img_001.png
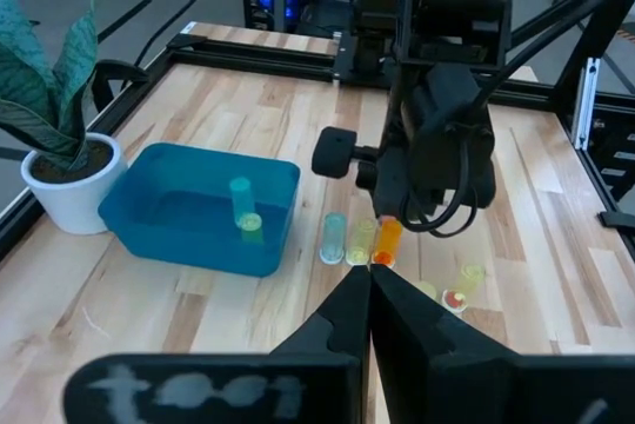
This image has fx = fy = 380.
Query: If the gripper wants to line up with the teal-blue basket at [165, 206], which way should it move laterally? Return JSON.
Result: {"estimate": "left"}
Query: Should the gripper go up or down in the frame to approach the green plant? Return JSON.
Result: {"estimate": "up"}
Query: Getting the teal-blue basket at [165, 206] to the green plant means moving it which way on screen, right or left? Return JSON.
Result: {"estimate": "left"}
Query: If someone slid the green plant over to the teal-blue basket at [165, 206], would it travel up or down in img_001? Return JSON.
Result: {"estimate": "down"}
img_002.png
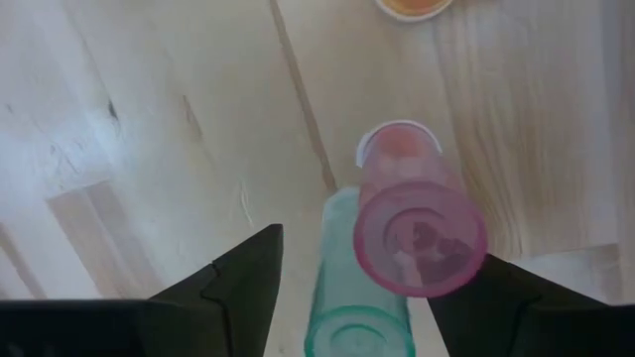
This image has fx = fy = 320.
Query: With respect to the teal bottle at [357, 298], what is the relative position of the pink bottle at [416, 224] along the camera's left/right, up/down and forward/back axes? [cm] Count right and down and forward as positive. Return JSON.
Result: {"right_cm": 0.9, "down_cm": -1.7, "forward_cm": -1.2}
